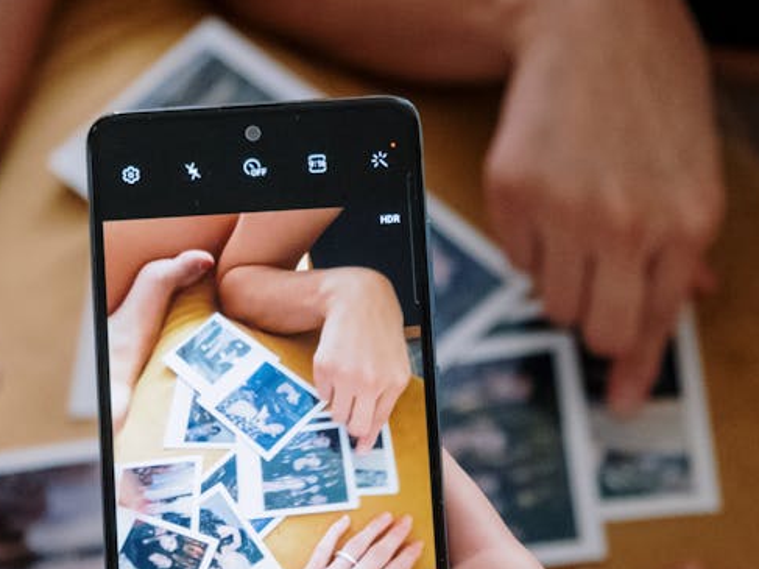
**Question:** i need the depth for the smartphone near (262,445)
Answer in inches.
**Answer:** Approximately 23.1 inches

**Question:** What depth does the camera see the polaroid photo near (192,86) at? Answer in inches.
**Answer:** Approximately 30.6 inches

